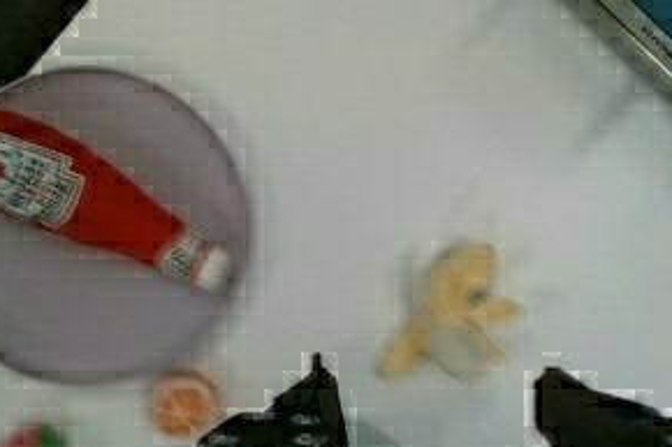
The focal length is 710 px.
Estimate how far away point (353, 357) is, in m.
0.580
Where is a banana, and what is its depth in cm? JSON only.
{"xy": [457, 306], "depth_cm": 57.9}
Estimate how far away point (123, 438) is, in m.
0.579
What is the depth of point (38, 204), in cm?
53.8
